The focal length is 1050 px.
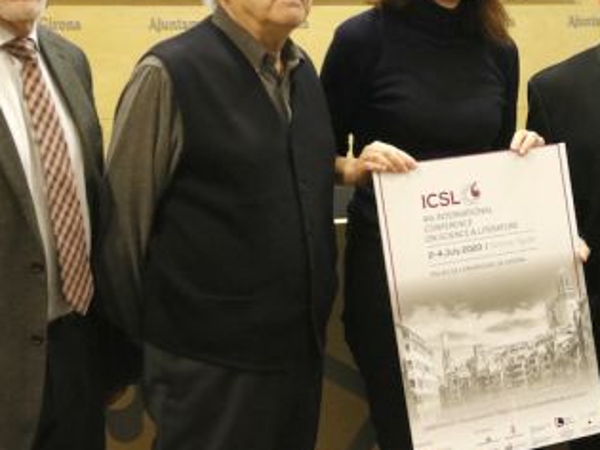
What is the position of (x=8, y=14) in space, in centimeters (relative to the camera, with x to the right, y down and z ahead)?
(-45, -33, 171)

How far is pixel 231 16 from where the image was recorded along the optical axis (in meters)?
1.83

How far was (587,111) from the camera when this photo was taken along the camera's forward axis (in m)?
2.07

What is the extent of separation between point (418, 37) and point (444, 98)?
0.43ft

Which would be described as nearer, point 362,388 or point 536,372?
point 536,372

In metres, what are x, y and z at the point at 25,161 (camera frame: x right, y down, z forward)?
(-0.43, -0.10, 1.73)

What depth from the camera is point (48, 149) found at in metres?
1.75

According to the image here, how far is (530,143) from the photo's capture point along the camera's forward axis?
6.49 feet

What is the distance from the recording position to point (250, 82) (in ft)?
5.87

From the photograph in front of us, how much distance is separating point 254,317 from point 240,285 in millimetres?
59

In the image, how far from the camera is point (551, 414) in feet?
6.62

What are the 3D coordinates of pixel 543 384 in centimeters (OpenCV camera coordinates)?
(47, 31, 201)

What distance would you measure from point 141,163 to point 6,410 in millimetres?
437

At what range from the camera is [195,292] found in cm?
176

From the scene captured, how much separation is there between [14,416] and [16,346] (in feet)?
0.36

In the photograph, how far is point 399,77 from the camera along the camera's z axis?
203cm

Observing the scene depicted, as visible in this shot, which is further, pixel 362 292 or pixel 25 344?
pixel 362 292

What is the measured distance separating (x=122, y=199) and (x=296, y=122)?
317 millimetres

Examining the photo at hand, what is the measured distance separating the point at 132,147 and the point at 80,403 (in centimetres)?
44

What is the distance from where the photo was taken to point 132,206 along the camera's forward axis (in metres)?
1.75
